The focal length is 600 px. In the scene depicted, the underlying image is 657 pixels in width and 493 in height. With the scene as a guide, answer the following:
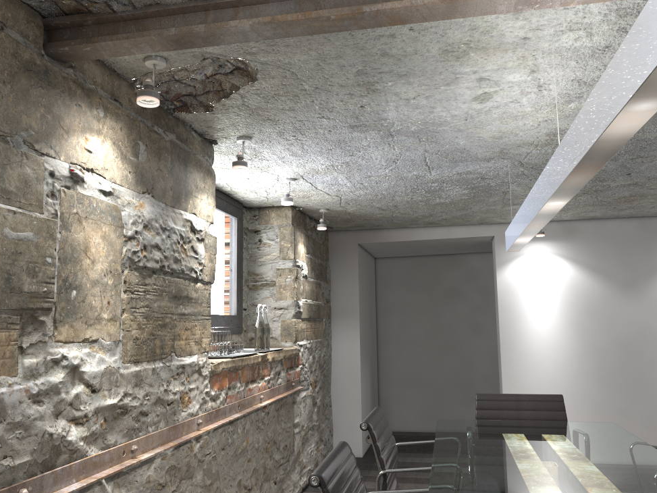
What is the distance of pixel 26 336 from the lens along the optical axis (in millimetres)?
1642

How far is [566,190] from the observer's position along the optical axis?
5.89 ft

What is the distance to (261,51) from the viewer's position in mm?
1999

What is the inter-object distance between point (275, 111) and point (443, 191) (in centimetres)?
195

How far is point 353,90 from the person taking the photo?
235 cm

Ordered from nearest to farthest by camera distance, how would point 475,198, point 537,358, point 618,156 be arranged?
point 618,156 < point 475,198 < point 537,358

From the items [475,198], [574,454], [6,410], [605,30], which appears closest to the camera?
[6,410]

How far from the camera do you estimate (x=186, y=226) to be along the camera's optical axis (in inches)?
104

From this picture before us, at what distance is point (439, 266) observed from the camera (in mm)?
7024

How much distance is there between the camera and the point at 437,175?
3.74m

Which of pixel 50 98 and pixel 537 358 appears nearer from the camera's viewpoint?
pixel 50 98

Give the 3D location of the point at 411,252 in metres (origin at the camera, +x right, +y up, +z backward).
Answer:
(0.93, -0.06, -6.71)

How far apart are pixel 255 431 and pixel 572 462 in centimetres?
183

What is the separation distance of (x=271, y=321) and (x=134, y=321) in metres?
2.38

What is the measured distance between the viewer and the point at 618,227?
541cm

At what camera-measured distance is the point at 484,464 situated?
2.26 metres

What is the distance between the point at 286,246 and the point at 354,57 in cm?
261

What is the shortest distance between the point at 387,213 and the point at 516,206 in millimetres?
1029

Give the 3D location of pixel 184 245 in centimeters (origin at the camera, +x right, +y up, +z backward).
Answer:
(-63, 0, -261)

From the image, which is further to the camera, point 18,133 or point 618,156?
point 618,156

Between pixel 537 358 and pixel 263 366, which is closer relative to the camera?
pixel 263 366

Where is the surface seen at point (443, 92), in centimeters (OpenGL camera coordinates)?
(46, 61, -238)

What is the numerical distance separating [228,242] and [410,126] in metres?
1.91
